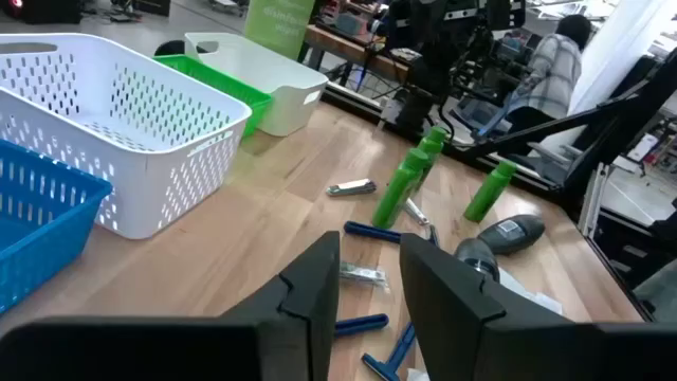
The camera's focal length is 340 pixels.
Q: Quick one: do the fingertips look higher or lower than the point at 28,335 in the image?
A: higher
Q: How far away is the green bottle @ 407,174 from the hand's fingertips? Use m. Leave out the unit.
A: 0.266
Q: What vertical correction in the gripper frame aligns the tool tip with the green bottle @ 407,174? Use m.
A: down 0.050
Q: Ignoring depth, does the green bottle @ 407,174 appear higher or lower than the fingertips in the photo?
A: higher
